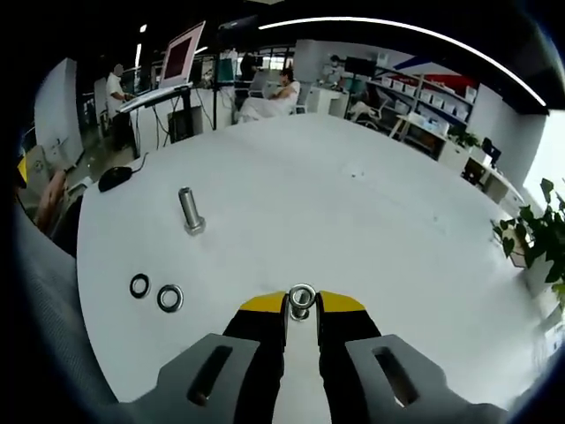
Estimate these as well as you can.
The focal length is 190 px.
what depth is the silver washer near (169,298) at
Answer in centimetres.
About 16.0 centimetres
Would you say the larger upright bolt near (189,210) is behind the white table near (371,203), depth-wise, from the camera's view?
No
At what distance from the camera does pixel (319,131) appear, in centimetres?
About 66.1 centimetres
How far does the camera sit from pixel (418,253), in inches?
About 10.3 inches
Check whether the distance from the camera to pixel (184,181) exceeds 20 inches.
No
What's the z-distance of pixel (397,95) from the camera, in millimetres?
About 3730 millimetres
